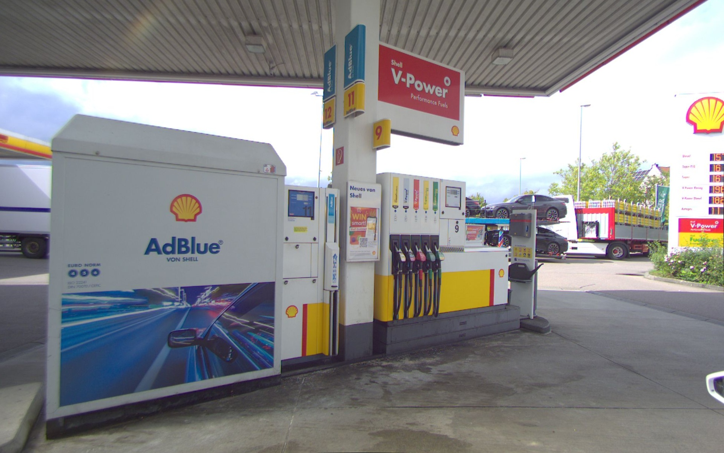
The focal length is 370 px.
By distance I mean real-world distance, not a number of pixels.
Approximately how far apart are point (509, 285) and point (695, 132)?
14226mm

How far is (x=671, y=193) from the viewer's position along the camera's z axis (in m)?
14.9

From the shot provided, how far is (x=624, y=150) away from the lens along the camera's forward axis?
56.8 metres

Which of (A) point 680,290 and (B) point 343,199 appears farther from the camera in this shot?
(A) point 680,290

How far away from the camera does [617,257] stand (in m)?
23.1

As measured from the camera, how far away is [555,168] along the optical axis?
71.0 m

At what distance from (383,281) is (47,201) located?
314 cm

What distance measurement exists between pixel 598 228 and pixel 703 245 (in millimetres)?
10882

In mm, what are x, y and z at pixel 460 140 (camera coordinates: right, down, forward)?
(1356, -1211, 5280)

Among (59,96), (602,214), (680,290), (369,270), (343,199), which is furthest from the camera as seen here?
(602,214)

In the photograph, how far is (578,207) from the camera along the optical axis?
23.9m

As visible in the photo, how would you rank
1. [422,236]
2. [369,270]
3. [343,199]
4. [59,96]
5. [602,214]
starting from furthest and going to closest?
1. [602,214]
2. [422,236]
3. [369,270]
4. [343,199]
5. [59,96]

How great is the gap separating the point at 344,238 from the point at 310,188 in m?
0.65

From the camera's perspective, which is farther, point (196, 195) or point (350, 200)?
point (350, 200)

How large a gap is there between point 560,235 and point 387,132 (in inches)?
790

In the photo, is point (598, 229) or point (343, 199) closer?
point (343, 199)

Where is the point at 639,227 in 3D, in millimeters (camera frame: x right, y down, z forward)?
(19530, -124, 26363)

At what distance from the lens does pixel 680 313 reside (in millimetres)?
7383

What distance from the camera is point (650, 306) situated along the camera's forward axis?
809 centimetres

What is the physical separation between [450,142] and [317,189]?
7.65 ft

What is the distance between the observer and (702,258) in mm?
12308

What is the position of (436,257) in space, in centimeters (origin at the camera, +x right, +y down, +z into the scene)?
(92, 34, 475)

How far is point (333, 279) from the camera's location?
14.2ft
